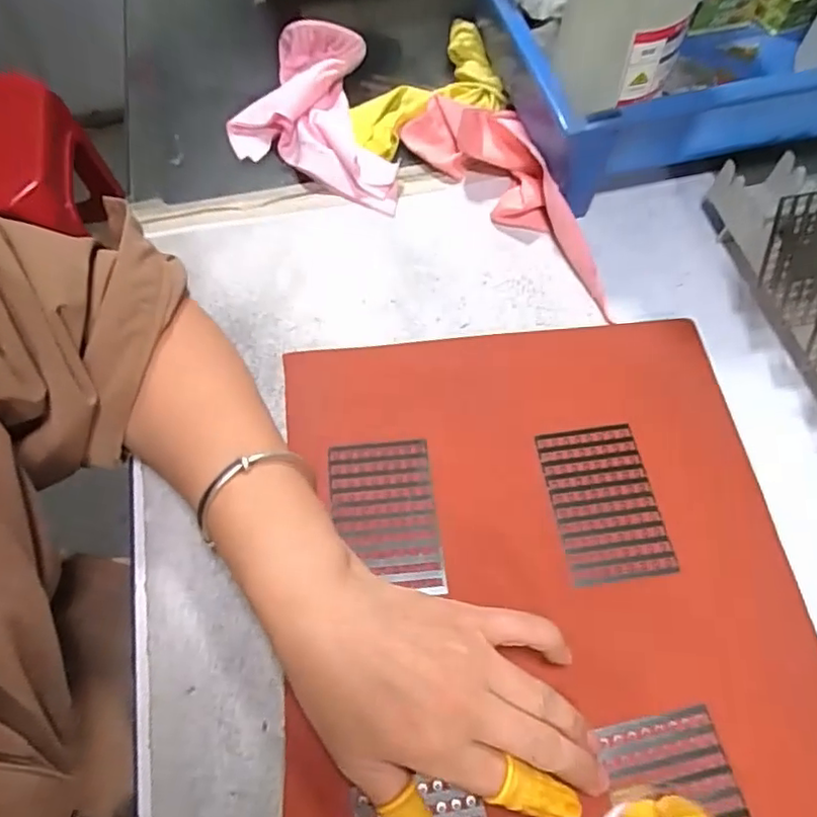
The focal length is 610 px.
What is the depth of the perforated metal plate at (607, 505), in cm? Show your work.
Opposite edges: (583, 428), (627, 580)
Actual span ~ 8.6 cm
Apparent span = sqrt((627 - 583)**2 + (580 - 428)**2) = 158 px
Depth = focal length * actual span / apparent span = 610 * 8.6 / 158 = 33.2 cm
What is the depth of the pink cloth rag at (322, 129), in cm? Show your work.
Opposite edges: (330, 22), (330, 191)
Actual span ~ 12.7 cm
Apparent span = 191 - 22 = 169 px
Depth = focal length * actual span / apparent span = 610 * 12.7 / 169 = 45.8 cm
